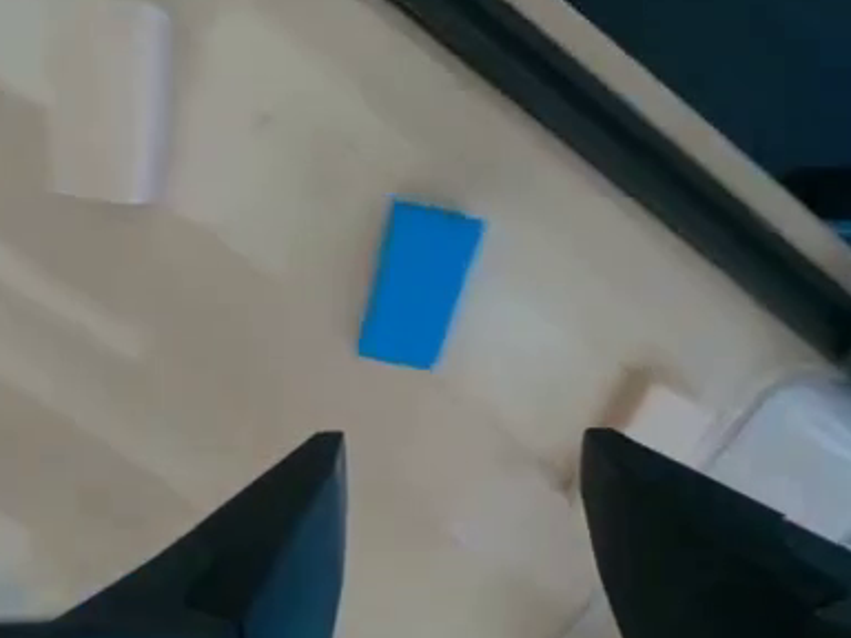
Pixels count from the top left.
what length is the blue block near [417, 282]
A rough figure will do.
about 0.06 m
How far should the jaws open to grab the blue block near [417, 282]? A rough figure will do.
about 0.03 m
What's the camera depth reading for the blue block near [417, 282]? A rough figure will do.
about 0.26 m
